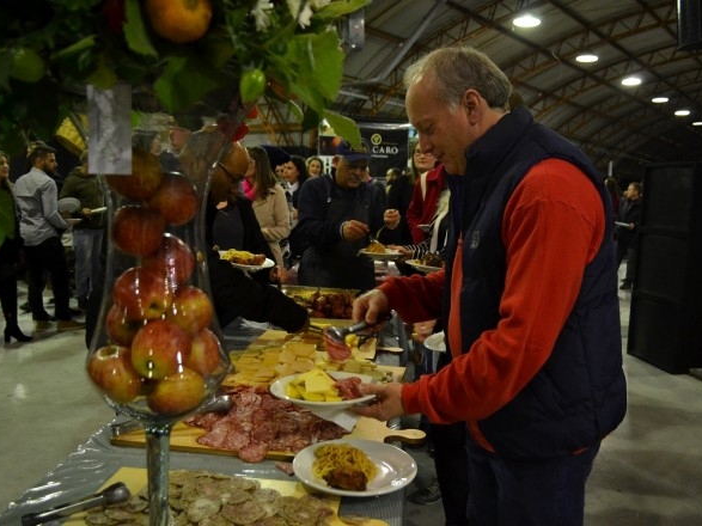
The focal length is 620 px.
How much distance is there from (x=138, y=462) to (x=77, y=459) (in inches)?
5.5

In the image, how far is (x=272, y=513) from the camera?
1235 millimetres

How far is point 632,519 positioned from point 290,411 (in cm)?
215

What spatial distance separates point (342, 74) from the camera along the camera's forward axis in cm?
79

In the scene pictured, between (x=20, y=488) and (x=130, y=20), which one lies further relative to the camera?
(x=20, y=488)

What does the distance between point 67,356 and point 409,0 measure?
8.71 m

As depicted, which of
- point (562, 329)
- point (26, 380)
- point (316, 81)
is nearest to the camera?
point (316, 81)

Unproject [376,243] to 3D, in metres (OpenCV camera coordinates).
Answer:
(0.15, -0.12, 3.77)

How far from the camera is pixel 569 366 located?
1.30 m

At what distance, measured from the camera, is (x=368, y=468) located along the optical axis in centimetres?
140

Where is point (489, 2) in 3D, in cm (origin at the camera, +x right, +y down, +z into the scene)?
(282, -529, 1264)

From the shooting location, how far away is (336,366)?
203cm

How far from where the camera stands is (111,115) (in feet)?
2.49

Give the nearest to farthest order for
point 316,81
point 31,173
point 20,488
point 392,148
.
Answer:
point 316,81
point 20,488
point 31,173
point 392,148

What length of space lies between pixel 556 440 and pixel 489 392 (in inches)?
8.8

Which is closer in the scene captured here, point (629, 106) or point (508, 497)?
point (508, 497)

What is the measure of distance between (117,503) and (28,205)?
5043 mm

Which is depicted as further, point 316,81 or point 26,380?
point 26,380

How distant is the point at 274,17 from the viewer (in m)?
0.76

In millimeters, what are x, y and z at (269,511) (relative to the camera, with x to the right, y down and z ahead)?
(-161, 492, 1242)

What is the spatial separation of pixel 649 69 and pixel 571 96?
2470 mm

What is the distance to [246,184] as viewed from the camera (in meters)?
4.84

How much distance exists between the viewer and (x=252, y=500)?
1.28m
